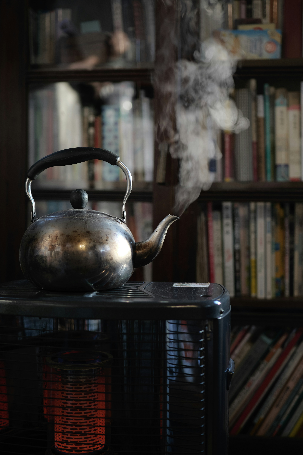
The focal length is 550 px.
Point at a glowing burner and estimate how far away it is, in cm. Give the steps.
Position in the image: (79, 401)
Endpoints: (78, 452), (80, 351)
Size in the image = sqrt((80 - 78)^2 + (452 - 351)^2) = 101 px
Real size: about 16.7 cm
Depth = focal length * real size / size in the image = 550 * 16.7 / 101 = 90.9 cm
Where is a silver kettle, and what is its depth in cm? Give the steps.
Position in the image: (83, 237)
Endpoints: (45, 156), (108, 287)
Size in the image = sqrt((108 - 45)^2 + (287 - 156)^2) = 145 px
Real size: about 24.9 cm
Depth = focal length * real size / size in the image = 550 * 24.9 / 145 = 94.4 cm
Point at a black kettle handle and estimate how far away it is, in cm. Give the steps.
Position in the image: (74, 159)
Endpoints: (27, 171), (126, 168)
Size in the image = sqrt((126 - 27)^2 + (171 - 168)^2) = 99 px
Real size: about 18.3 cm
Depth = focal length * real size / size in the image = 550 * 18.3 / 99 = 101.7 cm
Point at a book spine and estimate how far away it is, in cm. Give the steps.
Position in the image: (254, 128)
Endpoints: (252, 79), (255, 181)
Size in the image = sqrt((255 - 252)^2 + (181 - 79)^2) = 102 px
Real size: about 26.8 cm
Depth = focal length * real size / size in the image = 550 * 26.8 / 102 = 144.5 cm
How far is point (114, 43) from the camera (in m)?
1.505
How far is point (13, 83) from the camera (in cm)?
150.1
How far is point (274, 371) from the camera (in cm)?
142.0
